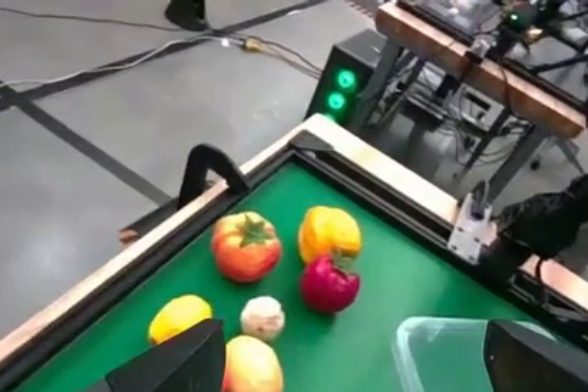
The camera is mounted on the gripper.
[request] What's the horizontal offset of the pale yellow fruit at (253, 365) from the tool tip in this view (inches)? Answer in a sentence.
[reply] Lining my fingers up with the pale yellow fruit at (253, 365) takes a sideways move of 2.8 in left.
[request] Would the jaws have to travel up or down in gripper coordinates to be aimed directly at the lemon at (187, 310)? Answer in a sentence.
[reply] To aim directly at the lemon at (187, 310), the end effector must shift, in its own frame, down.
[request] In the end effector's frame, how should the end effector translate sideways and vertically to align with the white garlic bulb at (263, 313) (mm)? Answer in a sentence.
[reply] The alignment correction needed for the white garlic bulb at (263, 313) in the gripper frame is 68 mm left and 158 mm down.
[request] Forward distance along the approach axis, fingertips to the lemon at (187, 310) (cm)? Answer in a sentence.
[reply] The approach depth from the fingertips to the lemon at (187, 310) is about 30.5 cm.
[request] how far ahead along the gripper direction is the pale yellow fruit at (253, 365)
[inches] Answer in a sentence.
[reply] In the pointing direction, the distance still to close between the jaws and the pale yellow fruit at (253, 365) is 10.6 in.
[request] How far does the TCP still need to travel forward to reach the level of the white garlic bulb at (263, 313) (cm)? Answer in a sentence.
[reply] The along-axis distance from the fingertips to the white garlic bulb at (263, 313) works out to 33.7 cm.
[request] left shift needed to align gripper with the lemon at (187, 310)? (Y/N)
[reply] Y
